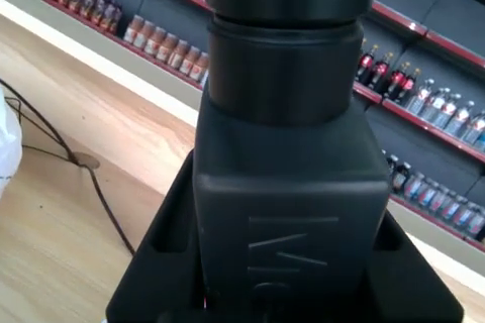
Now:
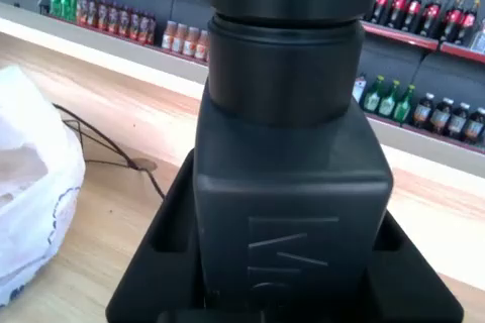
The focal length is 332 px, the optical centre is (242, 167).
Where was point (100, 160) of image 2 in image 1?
[38, 149]
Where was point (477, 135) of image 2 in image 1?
[400, 186]
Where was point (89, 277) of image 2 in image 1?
[3, 278]
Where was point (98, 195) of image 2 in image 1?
[29, 187]
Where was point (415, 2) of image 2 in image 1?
[369, 57]
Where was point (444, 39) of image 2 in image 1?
[386, 96]
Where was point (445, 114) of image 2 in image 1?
hidden
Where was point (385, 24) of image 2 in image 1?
hidden
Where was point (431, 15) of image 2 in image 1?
[380, 72]
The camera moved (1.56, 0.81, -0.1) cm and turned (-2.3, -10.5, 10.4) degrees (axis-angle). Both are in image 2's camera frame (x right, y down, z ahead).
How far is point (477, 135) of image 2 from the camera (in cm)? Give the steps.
Match in image 1: (400, 186)
Lens distortion: small
With the camera's turn undone = (400, 186) rotated by (2.3, 10.5, -10.4) degrees = (482, 136)
Shift in x = 482 - 477 = 5 px, too small to triangulate
Depth ≈ 155.6 cm
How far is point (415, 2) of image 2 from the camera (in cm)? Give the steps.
Match in image 1: (369, 57)
Lens distortion: small
With the camera's turn undone = (369, 57) rotated by (2.3, 10.5, -10.4) degrees = (421, 2)
Shift in x = 421 - 415 = 6 px, too small to triangulate
Depth ≈ 151.7 cm
